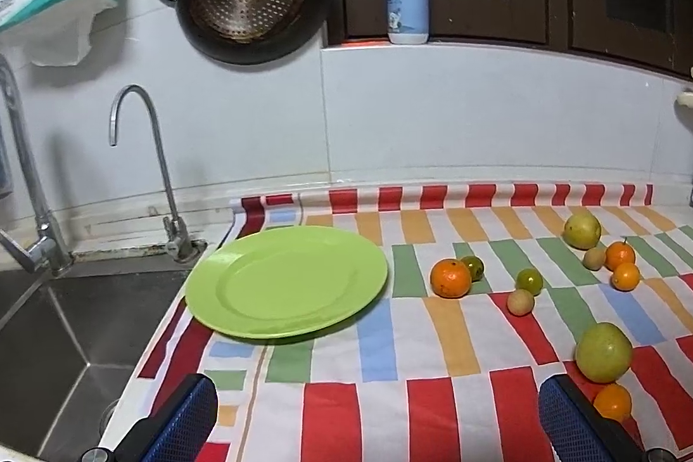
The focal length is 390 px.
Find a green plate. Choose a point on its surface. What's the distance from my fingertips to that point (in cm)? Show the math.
Where the fingertips would meet: at (376, 367), depth ≈ 13.1 cm
Green plate: at (278, 282), depth ≈ 41.9 cm
Ahead = object depth − fingertip depth = 41.9 − 13.1 = 28.8 cm
Right of the fingertips ≈ -10.9 cm
Down from the fingertips ≈ -1.6 cm
Distance = √(ahead² + right² + down²) = √(28.8² + (-10.9)² + (-1.6)²) = 30.8 cm
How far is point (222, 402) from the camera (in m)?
0.281
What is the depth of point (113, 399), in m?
0.529
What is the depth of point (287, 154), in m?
0.559
